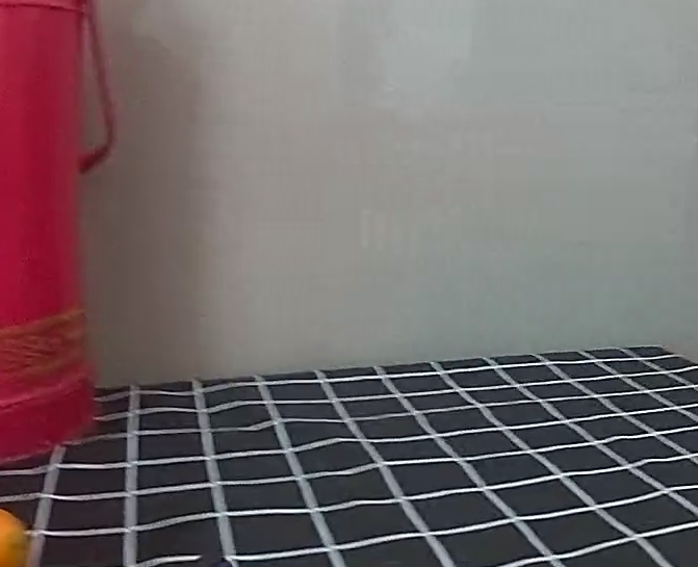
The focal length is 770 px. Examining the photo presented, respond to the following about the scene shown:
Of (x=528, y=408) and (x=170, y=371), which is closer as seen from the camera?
(x=528, y=408)

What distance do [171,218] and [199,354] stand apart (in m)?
0.104

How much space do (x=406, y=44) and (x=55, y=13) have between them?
0.282m

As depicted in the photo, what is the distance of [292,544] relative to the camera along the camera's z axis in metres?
0.336

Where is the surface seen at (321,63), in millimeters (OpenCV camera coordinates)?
(-24, -167, 576)

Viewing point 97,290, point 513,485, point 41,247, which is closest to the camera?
point 513,485

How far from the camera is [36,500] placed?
1.216 ft

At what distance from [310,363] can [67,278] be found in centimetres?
22.1

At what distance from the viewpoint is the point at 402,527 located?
0.350 metres

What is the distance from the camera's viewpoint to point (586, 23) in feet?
2.040

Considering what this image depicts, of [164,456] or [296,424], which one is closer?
[164,456]

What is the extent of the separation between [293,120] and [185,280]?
143mm

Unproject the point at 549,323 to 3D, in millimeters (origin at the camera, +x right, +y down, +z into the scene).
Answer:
(173, 33, 656)

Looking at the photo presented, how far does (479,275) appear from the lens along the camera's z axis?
632 millimetres

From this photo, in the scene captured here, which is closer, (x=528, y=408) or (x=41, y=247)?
(x=41, y=247)

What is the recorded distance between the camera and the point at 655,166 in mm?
660

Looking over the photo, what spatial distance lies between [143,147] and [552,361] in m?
0.366

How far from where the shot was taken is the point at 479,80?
1.994 ft

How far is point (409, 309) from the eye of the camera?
62.1cm

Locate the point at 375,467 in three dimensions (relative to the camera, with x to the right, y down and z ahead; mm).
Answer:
(13, 101, 420)

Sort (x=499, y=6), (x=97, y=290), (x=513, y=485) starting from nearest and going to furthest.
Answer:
(x=513, y=485), (x=97, y=290), (x=499, y=6)

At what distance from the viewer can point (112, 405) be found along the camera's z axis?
0.508 meters

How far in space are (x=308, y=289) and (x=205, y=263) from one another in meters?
0.082
